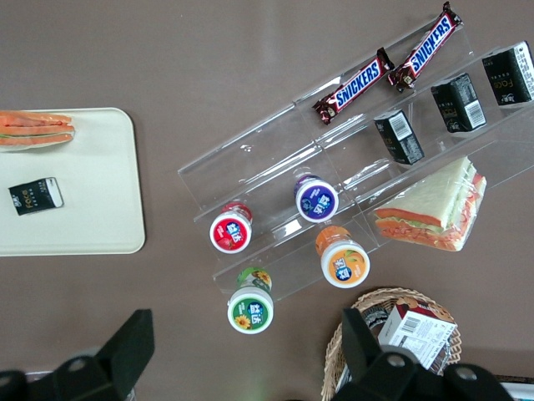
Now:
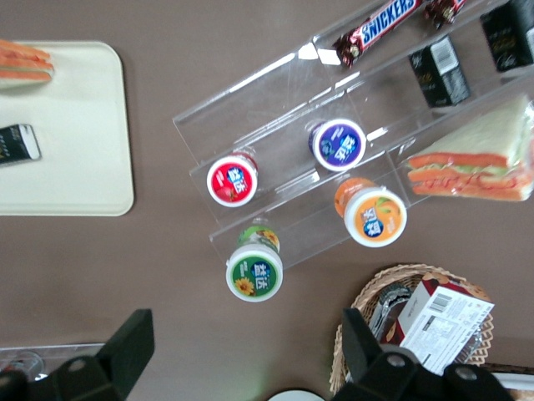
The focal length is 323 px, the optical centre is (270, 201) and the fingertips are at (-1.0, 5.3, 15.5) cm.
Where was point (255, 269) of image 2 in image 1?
[250, 308]
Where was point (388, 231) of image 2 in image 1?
[355, 275]
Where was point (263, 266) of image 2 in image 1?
[257, 305]
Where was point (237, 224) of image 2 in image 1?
[236, 265]
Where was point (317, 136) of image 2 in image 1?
[299, 194]
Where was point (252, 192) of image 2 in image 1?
[247, 241]
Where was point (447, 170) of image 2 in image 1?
[403, 222]
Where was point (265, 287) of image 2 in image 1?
[259, 322]
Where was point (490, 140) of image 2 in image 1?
[432, 203]
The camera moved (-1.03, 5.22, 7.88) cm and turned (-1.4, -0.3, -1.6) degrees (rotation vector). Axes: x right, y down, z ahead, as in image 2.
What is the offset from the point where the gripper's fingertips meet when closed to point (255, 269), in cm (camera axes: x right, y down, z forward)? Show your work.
Same point in image 1: (250, 308)
Lens distortion: small
Corrected for the turn = (250, 308) rotated by (1.4, 0.3, 1.6) degrees = (249, 299)
Shift in y = 299 − 269 = 30 px
Pixels from centre = 299 − 201 = 98 px
Depth = (focal length × move down − pixels from centre × move ahead) / shift = (323 × 5.22 − 98 × 7.88) / 30 = (1686.06 − 772.24) / 30 = 913.82 / 30 = 30.5 cm
Right of the camera = (x − centre x) × depth / focal length = (255 − 270) × 30.5 / 323 = -1.4 cm
Down from the camera = (y − centre y) × depth / focal length = (269 − 201) × 30.5 / 323 = 6.4 cm
Offset = (right, down, depth) − fingertips = (-1.4, 6.4, 30.5) − (-1.0, 5.3, 15.5) = (-0.4, 1.1, 15.0) cm
Is that point where the fingertips would close? no
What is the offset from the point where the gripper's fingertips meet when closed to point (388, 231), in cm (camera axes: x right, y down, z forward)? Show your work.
Same point in image 1: (355, 275)
Lens distortion: small
Corrected for the turn = (355, 275) rotated by (1.4, 0.3, 1.6) degrees = (354, 269)
Shift in y = 269 − 231 = 38 px
Pixels from centre = 269 − 201 = 68 px
Depth = (focal length × move down − pixels from centre × move ahead) / shift = (323 × 5.22 − 68 × 7.88) / 38 = (1686.06 − 535.84) / 38 = 1150.22 / 38 = 30.3 cm
Right of the camera = (x − centre x) × depth / focal length = (388 − 270) × 30.3 / 323 = 11.1 cm
Down from the camera = (y − centre y) × depth / focal length = (231 − 201) × 30.3 / 323 = 2.8 cm
Offset = (right, down, depth) − fingertips = (11.1, 2.8, 30.3) − (-1.0, 5.3, 15.5) = (12.1, -2.5, 14.8) cm
Is that point where the fingertips would close? no
